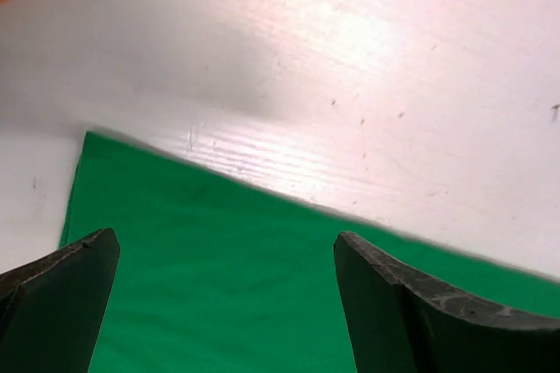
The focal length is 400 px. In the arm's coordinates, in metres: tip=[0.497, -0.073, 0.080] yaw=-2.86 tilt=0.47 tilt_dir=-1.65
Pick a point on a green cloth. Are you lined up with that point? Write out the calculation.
Green cloth: at (223, 341)
Where the gripper would land: (207, 177)
Offset right in the picture ≈ 0.006 m
Offset up in the picture ≈ -0.115 m
Picture right, in the arm's axes = (cos(yaw), sin(yaw)) = (cos(-2.86), sin(-2.86)) = (-0.961, -0.278)
Picture up, in the arm's axes = (-sin(yaw), cos(yaw)) = (0.278, -0.961)
Move = offset right * picture right + offset up * picture up = 0.006 * (-0.961, -0.278) + (-0.115) * (0.278, -0.961) = (-0.038, 0.109) m
Target = tip + move = (0.497, -0.073) + (-0.038, 0.109) = (0.459, 0.036) m
Distance to move = sqrt((-0.038)^2 + 0.109^2) = 0.115 m
Lined up (within 0.02 m)? 0.115 >= 0.02, so no
